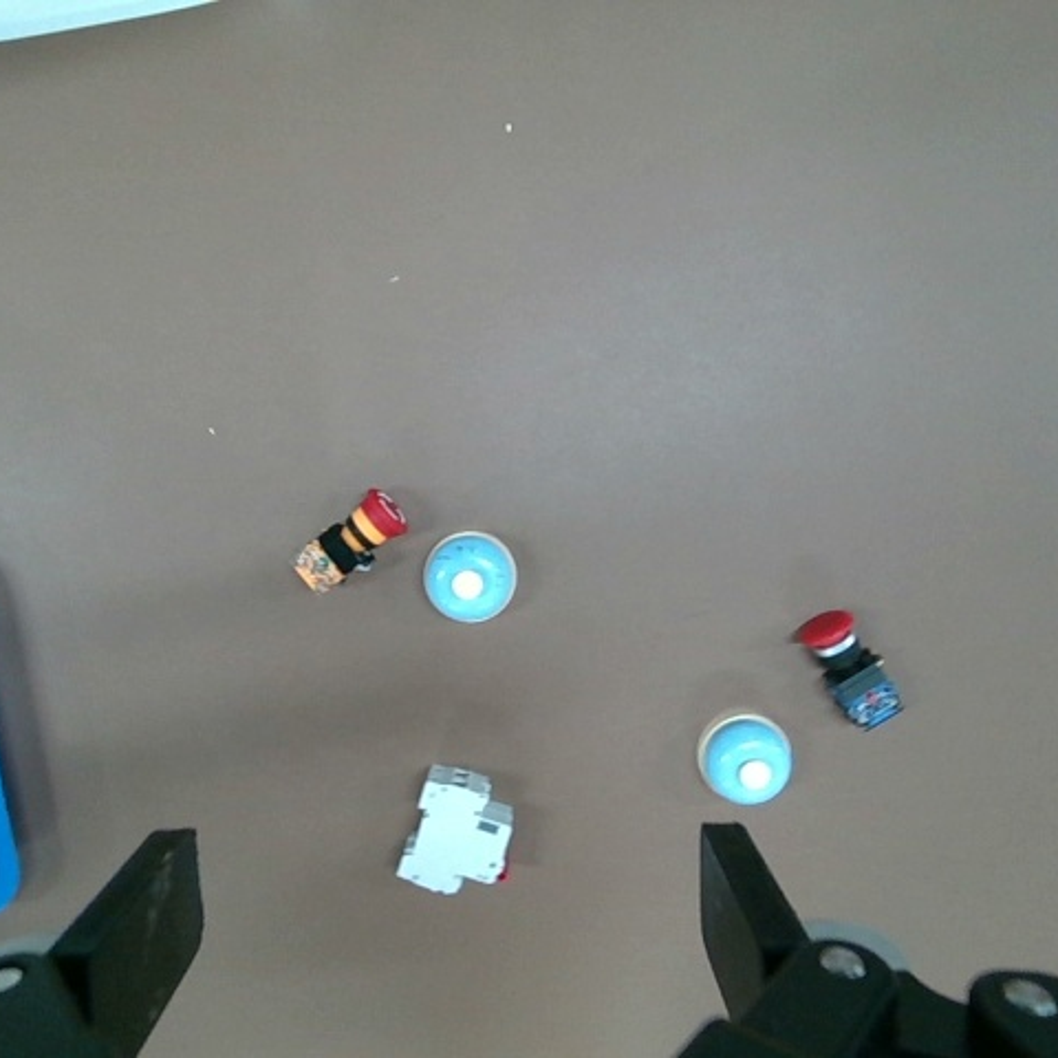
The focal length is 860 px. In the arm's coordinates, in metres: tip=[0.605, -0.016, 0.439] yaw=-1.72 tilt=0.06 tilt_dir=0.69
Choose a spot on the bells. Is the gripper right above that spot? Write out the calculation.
Bells: at (470, 580)
Going straight down, the gripper lands at: (513, 575)
Offset right in the image ≈ -0.028 m
Offset up in the image ≈ -0.001 m
Image right, in the arm's axes = (cos(yaw), sin(yaw)) = (cos(-1.72), sin(-1.72)) = (-0.149, -0.989)
Image up, in the arm's axes = (-sin(yaw), cos(yaw)) = (0.989, -0.149)
Move = offset right × image right + offset up × image up = -0.028 × (-0.149, -0.989) + (-0.001) × (0.989, -0.149) = (0.003, 0.028) m
Target = tip + move = (0.605, -0.016) + (0.003, 0.028) = (0.608, 0.012) m
Distance to move = √(0.003² + 0.028²) = 0.028 m
Lined up (within 0.02 m)? 0.028 ≥ 0.02, so no
